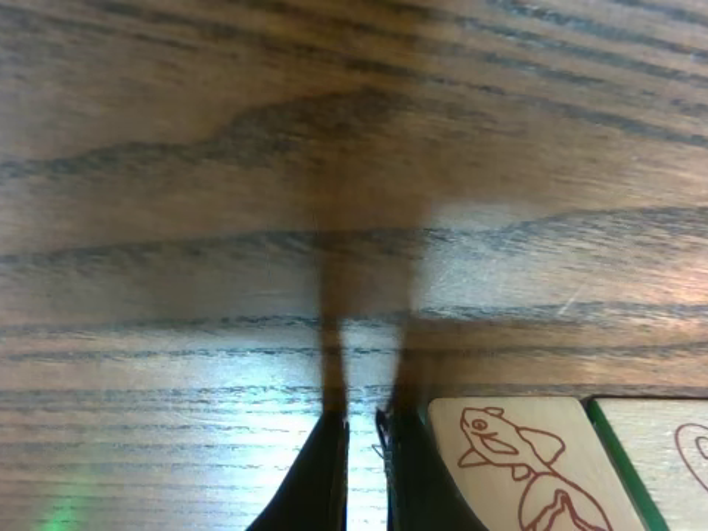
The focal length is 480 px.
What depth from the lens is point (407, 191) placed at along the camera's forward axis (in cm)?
6.8

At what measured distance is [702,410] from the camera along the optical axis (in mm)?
91

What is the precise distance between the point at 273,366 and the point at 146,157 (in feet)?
0.136

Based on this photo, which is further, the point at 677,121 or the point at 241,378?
the point at 241,378

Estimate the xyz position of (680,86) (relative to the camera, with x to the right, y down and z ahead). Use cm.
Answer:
(4.2, -2.3, 6.0)

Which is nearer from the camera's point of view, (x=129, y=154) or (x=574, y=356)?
(x=129, y=154)

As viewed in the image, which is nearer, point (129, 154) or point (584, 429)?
point (129, 154)

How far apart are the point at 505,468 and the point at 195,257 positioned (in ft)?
0.203

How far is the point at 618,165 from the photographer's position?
6.6cm

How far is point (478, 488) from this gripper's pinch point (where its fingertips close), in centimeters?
2.6

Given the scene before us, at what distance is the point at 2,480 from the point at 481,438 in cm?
10.3

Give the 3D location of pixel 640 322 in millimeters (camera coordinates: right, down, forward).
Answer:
(50, 10, 81)

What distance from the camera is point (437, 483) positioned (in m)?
0.067

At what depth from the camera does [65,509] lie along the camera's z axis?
0.367ft

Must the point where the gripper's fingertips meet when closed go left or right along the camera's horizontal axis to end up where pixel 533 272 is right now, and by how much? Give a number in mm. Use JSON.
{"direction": "right", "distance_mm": 28}

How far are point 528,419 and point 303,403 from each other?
4.3 cm

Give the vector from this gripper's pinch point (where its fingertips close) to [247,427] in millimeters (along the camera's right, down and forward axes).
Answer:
(-22, -2, 0)

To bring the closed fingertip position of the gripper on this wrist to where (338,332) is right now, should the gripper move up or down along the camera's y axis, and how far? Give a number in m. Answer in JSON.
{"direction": "up", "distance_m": 0.023}

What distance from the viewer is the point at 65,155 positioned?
6.5 cm

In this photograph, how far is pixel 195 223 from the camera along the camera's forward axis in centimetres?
7.1

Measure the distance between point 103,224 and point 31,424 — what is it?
0.052m

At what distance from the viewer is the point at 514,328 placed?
3.22 inches

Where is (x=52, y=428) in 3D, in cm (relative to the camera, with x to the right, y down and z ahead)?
(-6.0, 3.3, 9.6)

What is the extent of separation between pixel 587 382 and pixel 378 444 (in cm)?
4.3

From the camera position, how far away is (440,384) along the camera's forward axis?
3.51 inches
